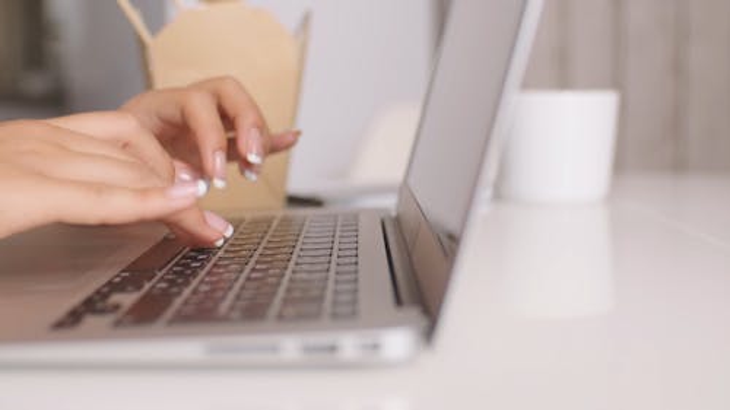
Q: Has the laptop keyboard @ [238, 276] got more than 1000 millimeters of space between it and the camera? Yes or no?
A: no
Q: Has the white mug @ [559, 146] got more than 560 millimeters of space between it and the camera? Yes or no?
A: yes
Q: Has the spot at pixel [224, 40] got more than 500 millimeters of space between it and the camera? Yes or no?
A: yes
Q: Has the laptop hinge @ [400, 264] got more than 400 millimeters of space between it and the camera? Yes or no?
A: yes
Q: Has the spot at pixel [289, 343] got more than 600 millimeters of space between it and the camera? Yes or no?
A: no
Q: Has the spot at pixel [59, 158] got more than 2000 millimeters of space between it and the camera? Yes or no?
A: no
